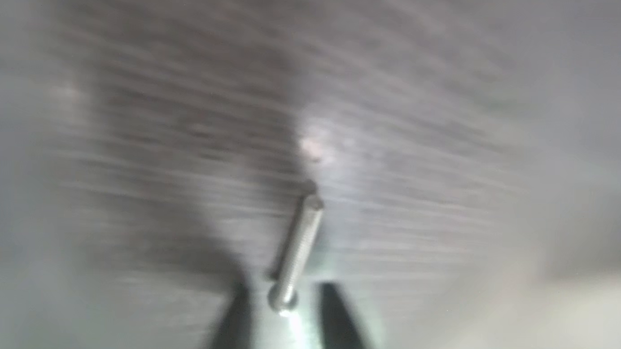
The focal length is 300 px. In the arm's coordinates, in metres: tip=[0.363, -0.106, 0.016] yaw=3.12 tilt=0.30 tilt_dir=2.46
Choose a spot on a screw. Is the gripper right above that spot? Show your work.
Screw: at (283, 293)
Where the gripper would land: (276, 303)
Offset right in the picture ≈ 0.002 m
Offset up in the picture ≈ 0.006 m
Picture right, in the arm's axes = (cos(yaw), sin(yaw)) = (cos(3.12), sin(3.12)) = (-1.000, 0.022)
Picture up, in the arm's axes = (-sin(yaw), cos(yaw)) = (-0.022, -1.000)
Move = offset right * picture right + offset up * picture up = 0.002 * (-1.000, 0.022) + 0.006 * (-0.022, -1.000) = (-0.002, -0.006) m
Target = tip + move = (0.363, -0.106) + (-0.002, -0.006) = (0.361, -0.112) m
Length of the move = sqrt((-0.002)^2 + (-0.006)^2) = 0.006 m
Lined up (within 0.02 m)? 0.006 < 0.02, so yes
